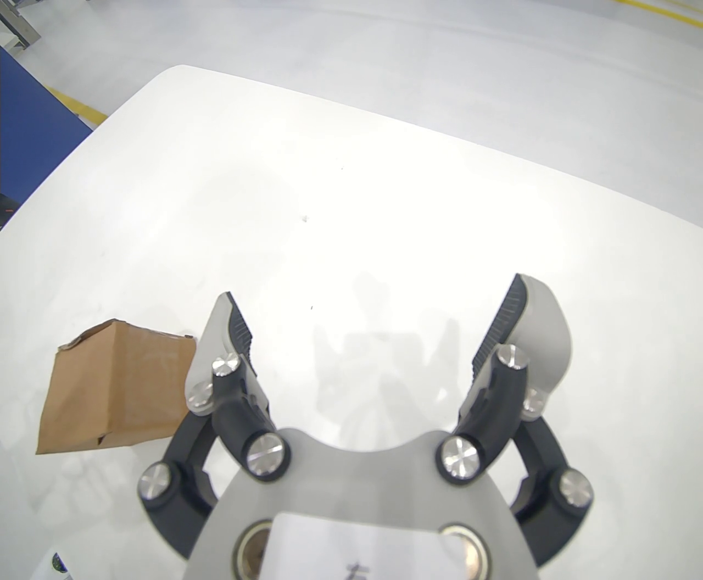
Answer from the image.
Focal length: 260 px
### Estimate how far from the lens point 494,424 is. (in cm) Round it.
6 cm

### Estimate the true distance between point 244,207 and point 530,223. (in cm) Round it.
32 cm

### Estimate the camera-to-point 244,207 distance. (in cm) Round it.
32 cm

